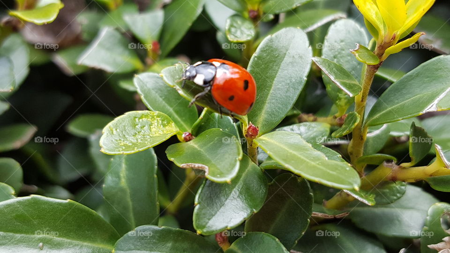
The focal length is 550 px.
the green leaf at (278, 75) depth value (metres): 0.056
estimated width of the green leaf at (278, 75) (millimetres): 6
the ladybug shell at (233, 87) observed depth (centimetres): 5.2
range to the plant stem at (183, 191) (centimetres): 6.6
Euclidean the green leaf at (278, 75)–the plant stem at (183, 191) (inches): 0.8
